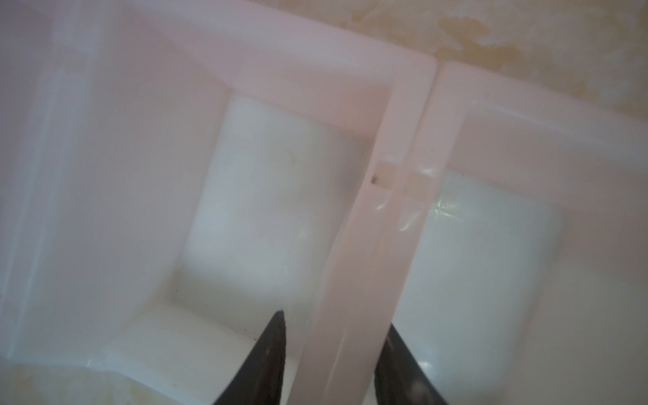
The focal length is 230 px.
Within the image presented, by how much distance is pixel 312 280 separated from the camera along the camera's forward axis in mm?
155

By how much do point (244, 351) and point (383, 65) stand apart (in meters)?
0.173

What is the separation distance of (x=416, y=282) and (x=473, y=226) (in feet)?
0.157

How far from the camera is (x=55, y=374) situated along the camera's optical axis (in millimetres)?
182

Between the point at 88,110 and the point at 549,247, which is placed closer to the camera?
the point at 88,110

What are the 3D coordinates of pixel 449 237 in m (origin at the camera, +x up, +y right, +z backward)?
(-0.020, 0.079, -0.142)

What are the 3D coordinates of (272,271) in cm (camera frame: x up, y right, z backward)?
(-4.4, -3.5, -15.8)

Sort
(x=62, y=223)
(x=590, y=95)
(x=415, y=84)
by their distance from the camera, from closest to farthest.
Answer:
(x=415, y=84), (x=62, y=223), (x=590, y=95)

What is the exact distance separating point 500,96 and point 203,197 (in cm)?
17.1

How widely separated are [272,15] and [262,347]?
0.098m

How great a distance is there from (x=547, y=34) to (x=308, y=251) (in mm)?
191

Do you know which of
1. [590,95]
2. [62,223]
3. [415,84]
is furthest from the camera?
[590,95]

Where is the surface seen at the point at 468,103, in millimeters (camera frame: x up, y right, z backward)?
(29, 44, -68)

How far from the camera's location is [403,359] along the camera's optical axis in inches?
2.68

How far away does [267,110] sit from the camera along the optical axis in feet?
0.507

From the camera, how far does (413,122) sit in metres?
0.069

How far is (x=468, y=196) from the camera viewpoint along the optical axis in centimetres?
13.9

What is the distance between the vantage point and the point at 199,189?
16.1cm

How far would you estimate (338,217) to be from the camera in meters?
0.151

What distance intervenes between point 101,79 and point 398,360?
0.453ft

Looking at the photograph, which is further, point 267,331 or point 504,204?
point 504,204

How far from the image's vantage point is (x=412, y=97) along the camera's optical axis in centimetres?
6.9

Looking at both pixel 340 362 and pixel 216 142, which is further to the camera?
pixel 216 142
